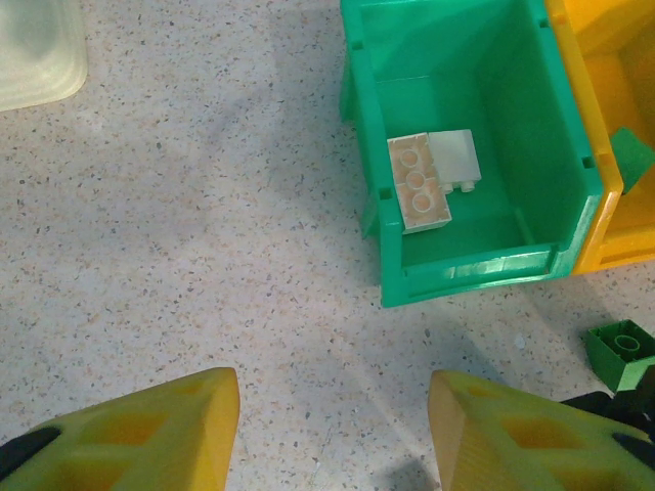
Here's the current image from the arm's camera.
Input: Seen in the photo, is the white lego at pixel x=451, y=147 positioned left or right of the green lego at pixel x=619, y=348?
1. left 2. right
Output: 1.
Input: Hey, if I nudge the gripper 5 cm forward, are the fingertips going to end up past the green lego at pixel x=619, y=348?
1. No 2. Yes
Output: 1.
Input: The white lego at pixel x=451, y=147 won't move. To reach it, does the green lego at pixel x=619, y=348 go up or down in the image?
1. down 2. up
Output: 2.
